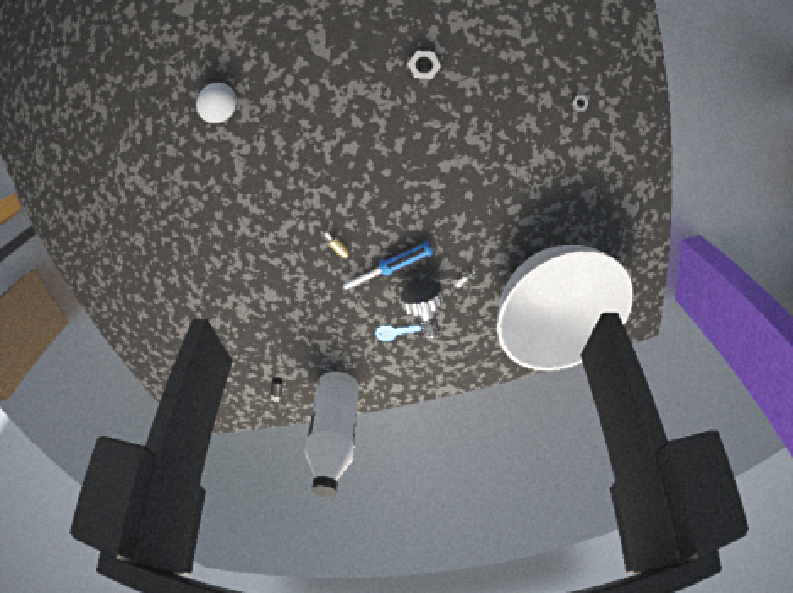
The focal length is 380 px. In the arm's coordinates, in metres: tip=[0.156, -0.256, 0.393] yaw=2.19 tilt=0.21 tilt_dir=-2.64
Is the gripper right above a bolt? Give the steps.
Bolt: pixel (423, 301)
Going straight down, the gripper lands at: (400, 135)
Gap right in the picture ~ 0.019 m
Gap up in the picture ~ -0.166 m
Picture right, in the arm's axes = (cos(yaw), sin(yaw)) = (cos(2.19), sin(2.19)) = (-0.580, 0.814)
Picture up, in the arm's axes = (-sin(yaw), cos(yaw)) = (-0.814, -0.580)
Move = gap right * picture right + gap up * picture up = 0.019 * (-0.580, 0.814) + (-0.166) * (-0.814, -0.580) = (0.124, 0.112) m
Goal = tip + move = (0.156, -0.256) + (0.124, 0.112) = (0.280, -0.144) m
Length of the move = sqrt(0.124**2 + 0.112**2) = 0.167 m
Lined up (within 0.02 m)? 0.167 >= 0.02, so no
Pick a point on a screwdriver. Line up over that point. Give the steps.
Screwdriver: pixel (396, 262)
Going straight down, the gripper lands at: (400, 135)
Gap right in the picture ~ -0.009 m
Gap up in the picture ~ -0.131 m
Picture right, in the arm's axes = (cos(yaw), sin(yaw)) = (cos(2.19), sin(2.19)) = (-0.580, 0.814)
Picture up, in the arm's axes = (-sin(yaw), cos(yaw)) = (-0.814, -0.580)
Move = gap right * picture right + gap up * picture up = -0.009 * (-0.580, 0.814) + (-0.131) * (-0.814, -0.580) = (0.112, 0.069) m
Goal = tip + move = (0.156, -0.256) + (0.112, 0.069) = (0.268, -0.187) m
Length of the move = sqrt(0.112**2 + 0.069**2) = 0.132 m
Already lined up (within 0.02 m)? 0.132 >= 0.02, so no
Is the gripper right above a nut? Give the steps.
Nut: pixel (423, 54)
Going straight down, the gripper lands at: (400, 135)
Gap right in the picture ~ 0.023 m
Gap up in the picture ~ 0.079 m
Picture right, in the arm's axes = (cos(yaw), sin(yaw)) = (cos(2.19), sin(2.19)) = (-0.580, 0.814)
Picture up, in the arm's axes = (-sin(yaw), cos(yaw)) = (-0.814, -0.580)
Move = gap right * picture right + gap up * picture up = 0.023 * (-0.580, 0.814) + 0.079 * (-0.814, -0.580) = (-0.078, -0.027) m
Goal = tip + move = (0.156, -0.256) + (-0.078, -0.027) = (0.078, -0.283) m
Length of the move = sqrt((-0.078)**2 + (-0.027)**2) = 0.083 m
Lined up (within 0.02 m)? 0.083 >= 0.02, so no
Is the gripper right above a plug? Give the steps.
Plug: pixel (337, 245)
Going straight down, the gripper lands at: (400, 135)
Gap right in the picture ~ -0.071 m
Gap up in the picture ~ -0.112 m
Picture right, in the arm's axes = (cos(yaw), sin(yaw)) = (cos(2.19), sin(2.19)) = (-0.580, 0.814)
Picture up, in the arm's axes = (-sin(yaw), cos(yaw)) = (-0.814, -0.580)
Move = gap right * picture right + gap up * picture up = -0.071 * (-0.580, 0.814) + (-0.112) * (-0.814, -0.580) = (0.132, 0.007) m
Goal = tip + move = (0.156, -0.256) + (0.132, 0.007) = (0.288, -0.249) m
Length of the move = sqrt(0.132**2 + 0.007**2) = 0.132 m
Lined up (within 0.02 m)? 0.132 >= 0.02, so no
